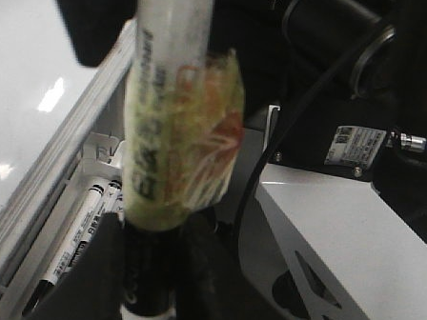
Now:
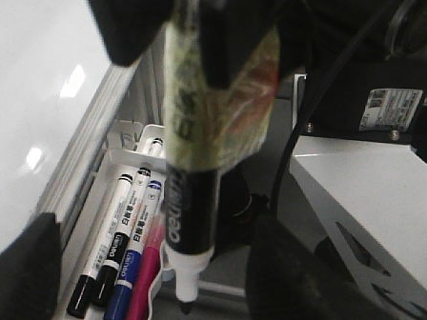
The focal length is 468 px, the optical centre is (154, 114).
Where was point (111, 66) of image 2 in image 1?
[93, 77]
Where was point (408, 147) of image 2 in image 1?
[369, 184]
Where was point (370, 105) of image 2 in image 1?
[336, 140]
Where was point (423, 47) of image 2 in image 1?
[389, 90]
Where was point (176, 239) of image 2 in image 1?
moved
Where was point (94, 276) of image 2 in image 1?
[54, 282]
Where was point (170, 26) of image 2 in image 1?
moved
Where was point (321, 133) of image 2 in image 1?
[289, 163]
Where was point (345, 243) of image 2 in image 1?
[302, 272]
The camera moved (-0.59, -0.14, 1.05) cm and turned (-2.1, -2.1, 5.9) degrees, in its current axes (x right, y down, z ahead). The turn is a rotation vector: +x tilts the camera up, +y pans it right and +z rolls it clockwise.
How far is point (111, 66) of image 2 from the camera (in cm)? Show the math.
In image 1: (93, 77)
Lens distortion: small
Corrected for the turn = (93, 77) rotated by (2.1, 2.1, -5.9) degrees = (106, 65)
Disparity in x = 106 - 111 = -5 px, too small to triangulate
Depth ≈ 35.3 cm
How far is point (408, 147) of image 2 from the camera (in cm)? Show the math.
In image 1: (369, 184)
Lens distortion: small
Corrected for the turn = (369, 184) rotated by (2.1, 2.1, -5.9) degrees = (395, 144)
Disparity in x = 395 - 408 = -13 px
Pixels from centre = 395 - 154 = 241 px
Depth = (focal length × move right - pixels from centre × move ahead) / disparity = (468 × (-0.59) - 241 × 1.05) / (-13) = (-276.12 - 253.05) / (-13) = -529.17 / (-13) = 40.7 cm
